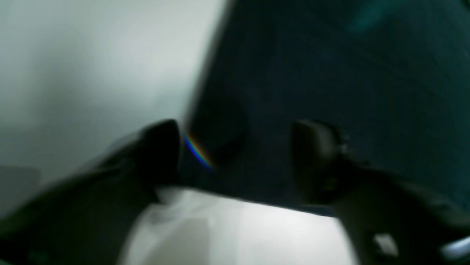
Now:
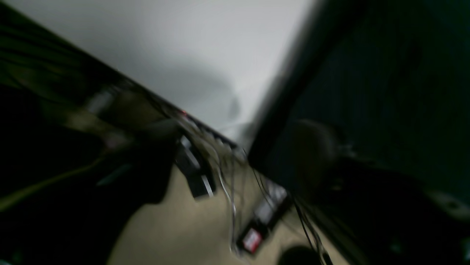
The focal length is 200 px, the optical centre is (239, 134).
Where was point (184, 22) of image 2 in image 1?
out of view
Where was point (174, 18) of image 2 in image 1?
out of view
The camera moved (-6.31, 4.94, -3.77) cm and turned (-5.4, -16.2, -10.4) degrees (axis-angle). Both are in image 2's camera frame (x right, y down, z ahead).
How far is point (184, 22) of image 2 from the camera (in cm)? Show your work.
Match in image 1: out of view, so can't triangulate
Depth by eye ~ 14.3 cm
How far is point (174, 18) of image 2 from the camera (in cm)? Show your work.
Match in image 1: out of view, so can't triangulate
Depth by eye ~ 14.2 cm
